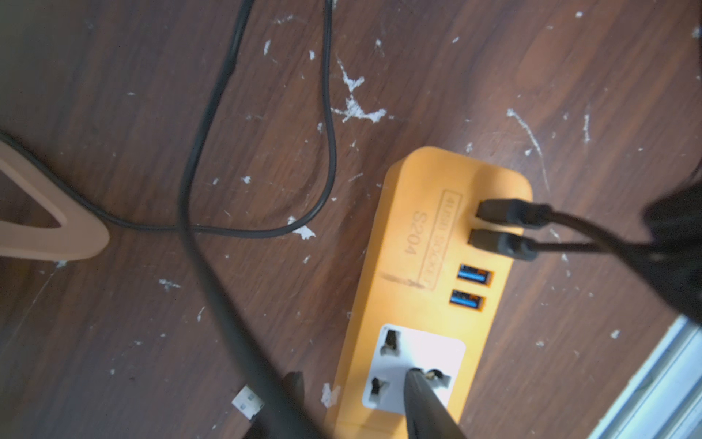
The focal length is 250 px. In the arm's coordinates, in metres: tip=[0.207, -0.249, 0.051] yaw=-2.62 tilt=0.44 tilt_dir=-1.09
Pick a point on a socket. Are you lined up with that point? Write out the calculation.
Socket: pixel (437, 349)
Going straight down, the gripper lands at: (350, 368)
Gap right in the picture ≈ 0.032 m
Gap up in the picture ≈ 0.008 m
Picture right, in the arm's axes = (cos(yaw), sin(yaw)) = (cos(-2.62), sin(-2.62)) = (-0.867, -0.498)
Picture up, in the arm's axes = (-sin(yaw), cos(yaw)) = (0.498, -0.867)
Move = gap right * picture right + gap up * picture up = 0.032 * (-0.867, -0.498) + 0.008 * (0.498, -0.867) = (-0.024, -0.023) m
Target = tip + move = (0.207, -0.249) + (-0.024, -0.023) = (0.183, -0.272) m
Length of the move = sqrt((-0.024)^2 + (-0.023)^2) = 0.033 m
Lined up (within 0.02 m)? 0.033 >= 0.02, so no
